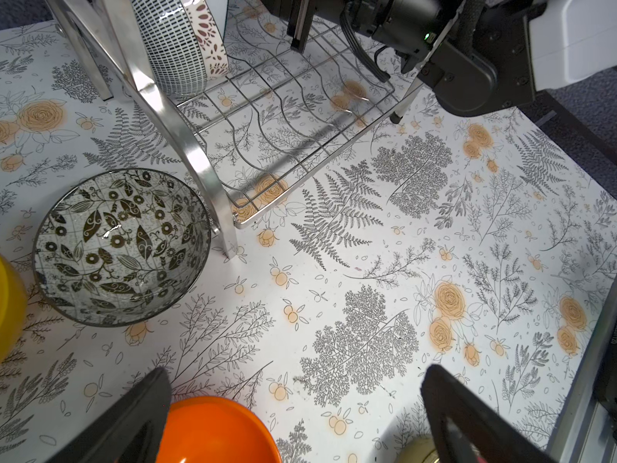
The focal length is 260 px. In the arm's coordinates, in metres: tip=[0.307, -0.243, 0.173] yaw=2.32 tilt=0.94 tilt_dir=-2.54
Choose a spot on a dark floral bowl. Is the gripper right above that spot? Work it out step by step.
Dark floral bowl: pixel (121, 249)
Where the gripper would land: (257, 371)
Gap right in the image: about -0.131 m
Gap up in the image: about 0.093 m
Image right, in the arm's axes = (cos(yaw), sin(yaw)) = (cos(2.32), sin(2.32)) = (-0.681, 0.732)
Image up, in the arm's axes = (-sin(yaw), cos(yaw)) = (-0.732, -0.681)
Move = gap right * image right + gap up * image up = -0.131 * (-0.681, 0.732) + 0.093 * (-0.732, -0.681) = (0.021, -0.159) m
Target = tip + move = (0.307, -0.243) + (0.021, -0.159) = (0.328, -0.402) m
Distance to move = sqrt(0.021^2 + (-0.159)^2) = 0.160 m
Lined up (within 0.02 m)? 0.160 >= 0.02, so no
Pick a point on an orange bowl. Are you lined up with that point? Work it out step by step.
Orange bowl: pixel (214, 431)
Where the gripper would land: (257, 371)
Gap right in the image: about -0.031 m
Gap up in the image: about -0.038 m
Image right, in the arm's axes = (cos(yaw), sin(yaw)) = (cos(2.32), sin(2.32)) = (-0.681, 0.732)
Image up, in the arm's axes = (-sin(yaw), cos(yaw)) = (-0.732, -0.681)
Move = gap right * image right + gap up * image up = -0.031 * (-0.681, 0.732) + (-0.038) * (-0.732, -0.681) = (0.049, 0.003) m
Target = tip + move = (0.307, -0.243) + (0.049, 0.003) = (0.356, -0.240) m
Distance to move = sqrt(0.049^2 + 0.003^2) = 0.049 m
Lined up (within 0.02 m)? 0.049 >= 0.02, so no
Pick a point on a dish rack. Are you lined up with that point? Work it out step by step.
Dish rack: pixel (311, 100)
Where the gripper would land: (257, 371)
Gap right in the image: about 0.057 m
Gap up in the image: about 0.327 m
Image right, in the arm's axes = (cos(yaw), sin(yaw)) = (cos(2.32), sin(2.32)) = (-0.681, 0.732)
Image up, in the arm's axes = (-sin(yaw), cos(yaw)) = (-0.732, -0.681)
Move = gap right * image right + gap up * image up = 0.057 * (-0.681, 0.732) + 0.327 * (-0.732, -0.681) = (-0.278, -0.181) m
Target = tip + move = (0.307, -0.243) + (-0.278, -0.181) = (0.029, -0.424) m
Distance to move = sqrt((-0.278)^2 + (-0.181)^2) = 0.332 m
Lined up (within 0.02 m)? 0.332 >= 0.02, so no
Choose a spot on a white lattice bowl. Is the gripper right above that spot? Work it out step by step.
White lattice bowl: pixel (180, 32)
Where the gripper would land: (257, 371)
Gap right in the image: about -0.085 m
Gap up in the image: about 0.225 m
Image right, in the arm's axes = (cos(yaw), sin(yaw)) = (cos(2.32), sin(2.32)) = (-0.681, 0.732)
Image up, in the arm's axes = (-sin(yaw), cos(yaw)) = (-0.732, -0.681)
Move = gap right * image right + gap up * image up = -0.085 * (-0.681, 0.732) + 0.225 * (-0.732, -0.681) = (-0.107, -0.215) m
Target = tip + move = (0.307, -0.243) + (-0.107, -0.215) = (0.200, -0.458) m
Distance to move = sqrt((-0.107)^2 + (-0.215)^2) = 0.240 m
Lined up (within 0.02 m)? 0.240 >= 0.02, so no
